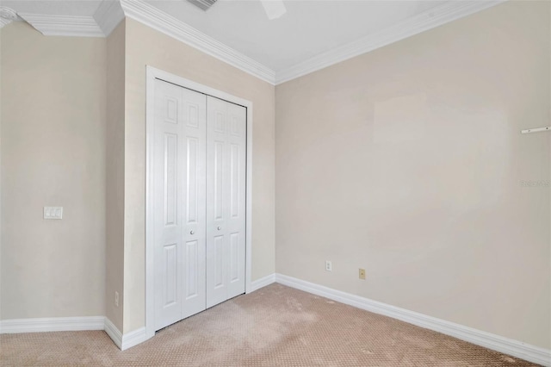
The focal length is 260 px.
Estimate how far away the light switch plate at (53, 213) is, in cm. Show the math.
Edges: (43, 212), (62, 212)
Real size ≈ 17.2 cm
Apparent size = 62 - 43 = 19 px
Distance = focal length * real size / apparent size = 260 * 17.2 / 19 = 235.4 cm
